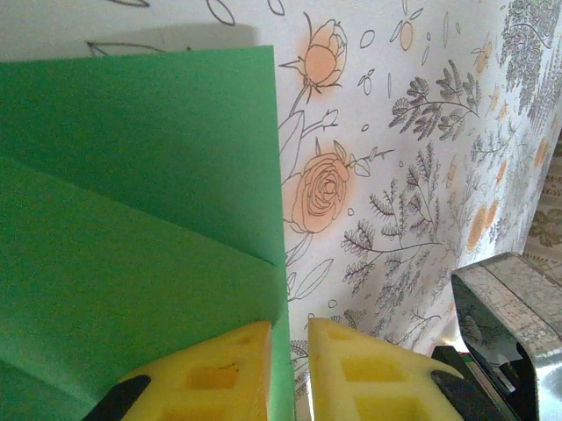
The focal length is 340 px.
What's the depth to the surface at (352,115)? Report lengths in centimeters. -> 10.9cm
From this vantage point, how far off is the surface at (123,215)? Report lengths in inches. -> 2.5in
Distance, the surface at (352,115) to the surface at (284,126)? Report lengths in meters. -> 0.031m
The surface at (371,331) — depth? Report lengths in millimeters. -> 170mm
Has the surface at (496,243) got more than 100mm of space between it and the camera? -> yes
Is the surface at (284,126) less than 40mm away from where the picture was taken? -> no
